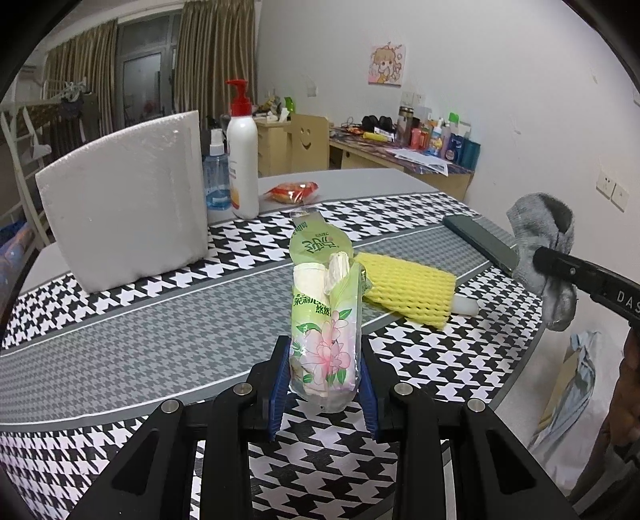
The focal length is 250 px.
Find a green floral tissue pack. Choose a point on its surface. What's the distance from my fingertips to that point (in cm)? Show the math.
Where the fingertips would meet: at (321, 342), depth ~ 13.1 cm
Green floral tissue pack: at (330, 282), depth ~ 11.9 cm
Forward = object depth - fingertip depth = 11.9 - 13.1 = -1.2 cm
Right of the fingertips ~ 0.4 cm
Down from the fingertips ~ -3.3 cm
Total distance = sqrt(forward**2 + right**2 + down**2) = sqrt((-1.2)**2 + 0.4**2 + (-3.3)**2) = 3.5 cm
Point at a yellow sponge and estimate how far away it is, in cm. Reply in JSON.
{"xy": [412, 289], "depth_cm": 21.6}
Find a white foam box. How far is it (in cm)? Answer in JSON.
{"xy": [123, 201], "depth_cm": 15.9}
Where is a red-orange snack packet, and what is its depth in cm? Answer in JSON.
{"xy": [287, 192], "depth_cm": 36.7}
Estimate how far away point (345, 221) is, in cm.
34.6
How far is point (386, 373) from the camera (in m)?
0.088
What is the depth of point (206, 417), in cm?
6.5
